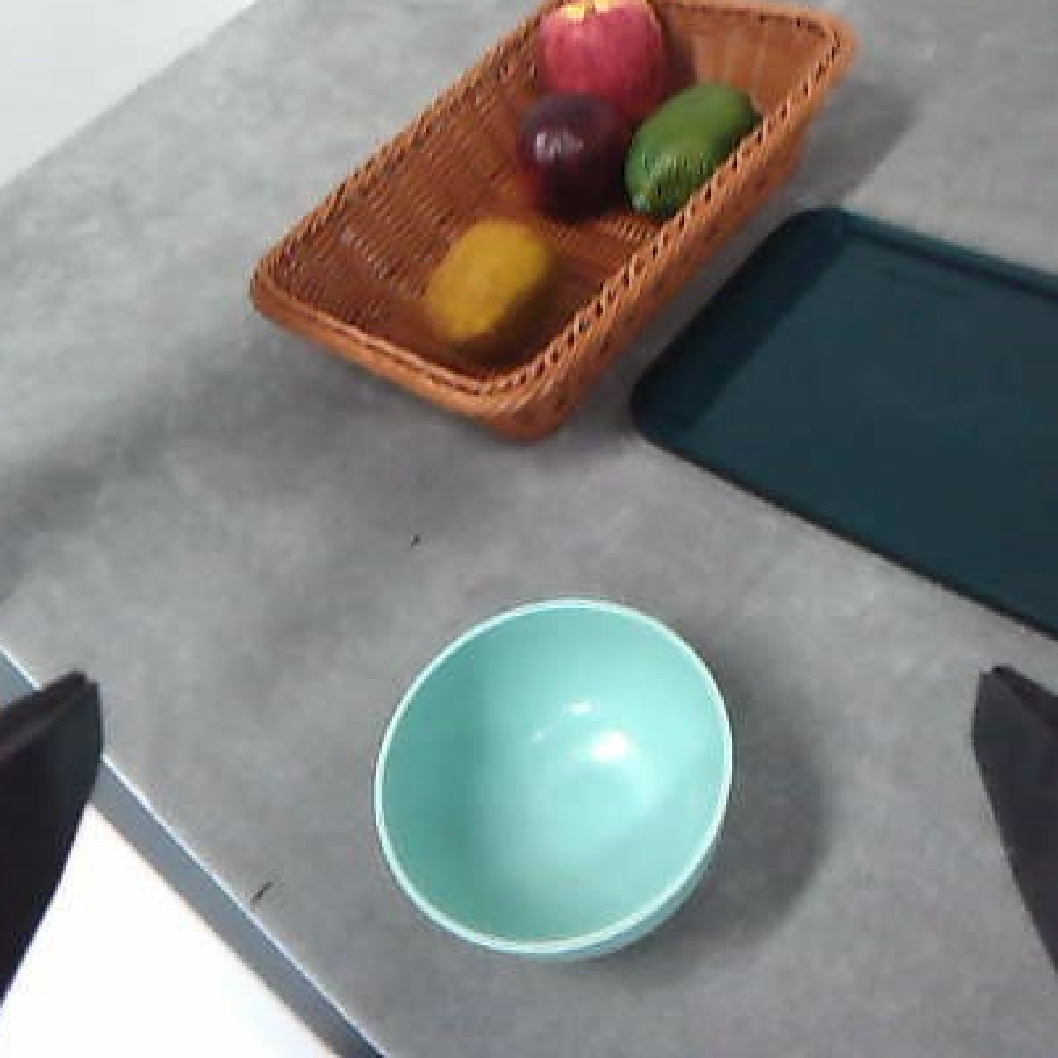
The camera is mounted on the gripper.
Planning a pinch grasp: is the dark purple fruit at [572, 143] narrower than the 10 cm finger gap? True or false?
True
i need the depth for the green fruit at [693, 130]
57.4 cm
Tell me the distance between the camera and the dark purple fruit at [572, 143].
59.2 cm
